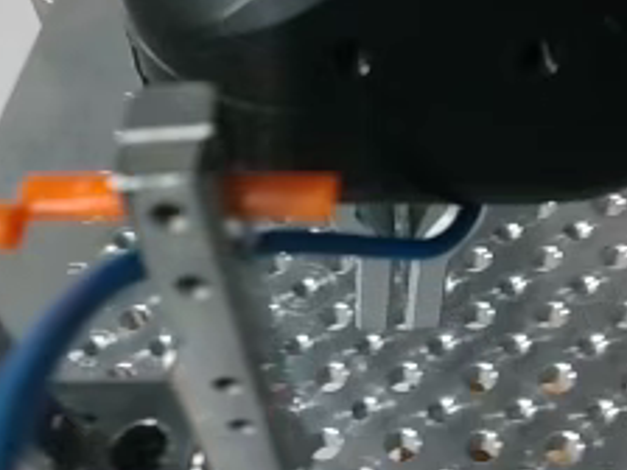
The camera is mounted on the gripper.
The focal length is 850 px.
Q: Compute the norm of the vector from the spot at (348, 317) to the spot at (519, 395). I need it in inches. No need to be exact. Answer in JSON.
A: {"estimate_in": 2}
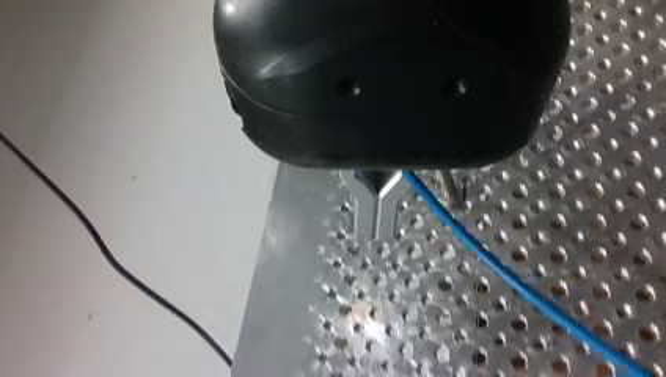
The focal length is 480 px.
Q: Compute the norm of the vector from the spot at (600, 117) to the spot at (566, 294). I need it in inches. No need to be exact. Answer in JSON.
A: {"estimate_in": 4}
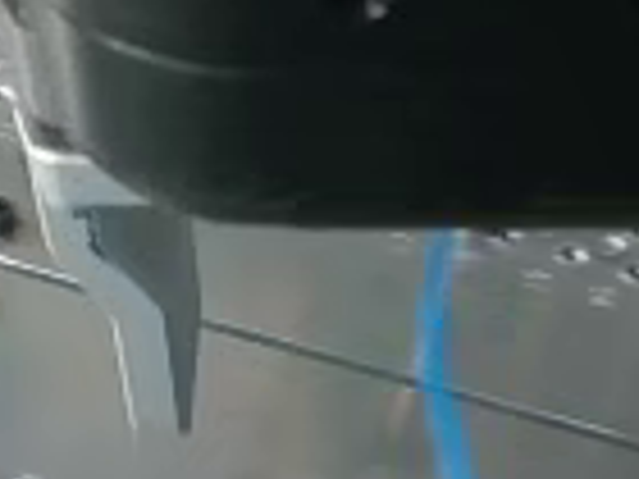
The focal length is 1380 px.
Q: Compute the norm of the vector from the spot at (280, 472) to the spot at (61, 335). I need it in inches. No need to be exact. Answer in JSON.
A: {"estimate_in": 3}
